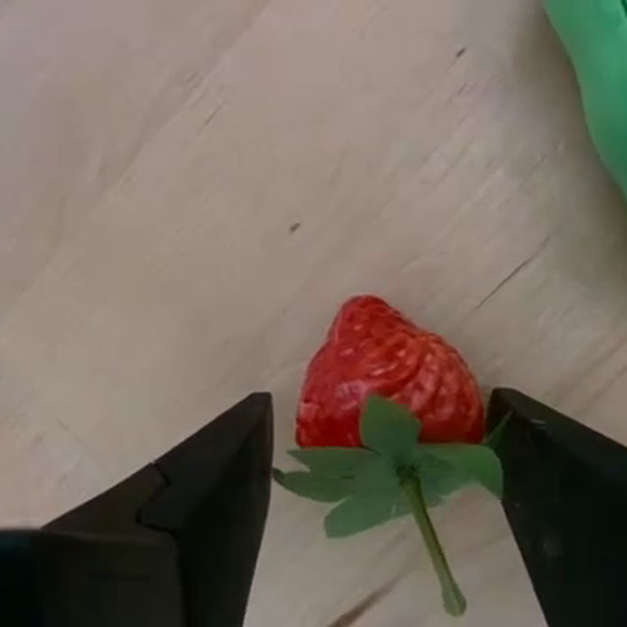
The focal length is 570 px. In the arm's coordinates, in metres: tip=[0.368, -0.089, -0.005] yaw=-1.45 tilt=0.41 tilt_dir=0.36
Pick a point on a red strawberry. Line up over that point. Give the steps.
Red strawberry: pixel (387, 359)
Where the gripper would land: (369, 417)
Error right in the image ≈ 0.003 m
Error up in the image ≈ 0.012 m
Image right, in the arm's axes = (cos(yaw), sin(yaw)) = (cos(-1.45), sin(-1.45)) = (0.121, -0.993)
Image up, in the arm's axes = (-sin(yaw), cos(yaw)) = (0.993, 0.121)
Move = error right * image right + error up * image up = 0.003 * (0.121, -0.993) + 0.012 * (0.993, 0.121) = (0.012, -0.002) m
New position = tip + move = (0.368, -0.089) + (0.012, -0.002) = (0.380, -0.091) m
Length of the move = sqrt(0.012^2 + (-0.002)^2) = 0.012 m
Lined up to begin with (within 0.02 m)? 0.012 < 0.02, so yes
